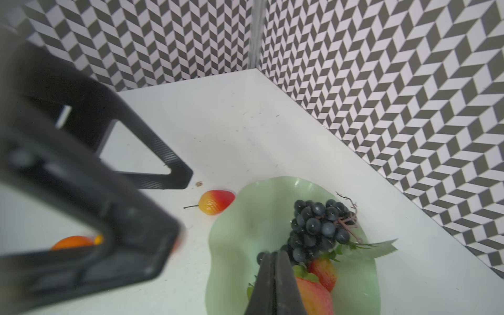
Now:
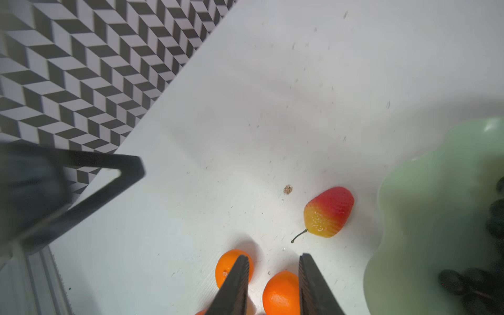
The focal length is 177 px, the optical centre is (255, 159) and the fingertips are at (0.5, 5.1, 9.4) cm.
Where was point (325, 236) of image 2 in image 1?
[207, 213]
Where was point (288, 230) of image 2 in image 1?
[186, 201]
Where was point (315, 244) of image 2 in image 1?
[198, 215]
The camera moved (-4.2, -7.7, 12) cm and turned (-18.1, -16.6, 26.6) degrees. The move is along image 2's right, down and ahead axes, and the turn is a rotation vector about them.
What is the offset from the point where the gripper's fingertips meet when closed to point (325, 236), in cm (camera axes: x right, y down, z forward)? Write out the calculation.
Same point in image 1: (207, 213)
Lens distortion: small
Without the rotation = (207, 213) rotated by (18.1, 16.6, -26.6) degrees = (274, 160)
Parallax in y = 160 - 236 = -76 px
Pixels from centre = 160 - 159 = 1 px
Depth = (focal length * move down - pixels from centre * move ahead) / parallax = (177 * (-7.7) - 1 * 12) / (-76) = (-1362.9 - 12) / (-76) = -1374.9 / (-76) = 18.1 cm
Right of the camera ≈ 7.1 cm
Down from the camera ≈ 7.2 cm
From the fingertips = (right, down, depth) - fingertips = (7.1, 7.2, 18.1) - (0.5, 5.1, 9.4) = (6.6, 2.1, 8.7) cm
Would the fingertips close on that exact spot? no
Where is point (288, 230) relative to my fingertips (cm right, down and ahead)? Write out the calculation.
Same point in image 1: (186, 201)
Lens distortion: small
Without the rotation = (186, 201) rotated by (18.1, 16.6, -26.6) degrees = (252, 158)
Parallax in y = 158 - 230 = -72 px
Pixels from centre = 158 - 159 = -1 px
Depth = (focal length * move down - pixels from centre * move ahead) / parallax = (177 * (-7.7) - (-1) * 12) / (-72) = (-1362.9 - (-12)) / (-72) = -1350.9 / (-72) = 18.8 cm
Right of the camera ≈ 3.5 cm
Down from the camera ≈ 7.0 cm
From the fingertips = (right, down, depth) - fingertips = (3.5, 7.0, 18.8) - (0.5, 5.1, 9.4) = (3.0, 1.9, 9.4) cm
Would the fingertips close on that exact spot? no
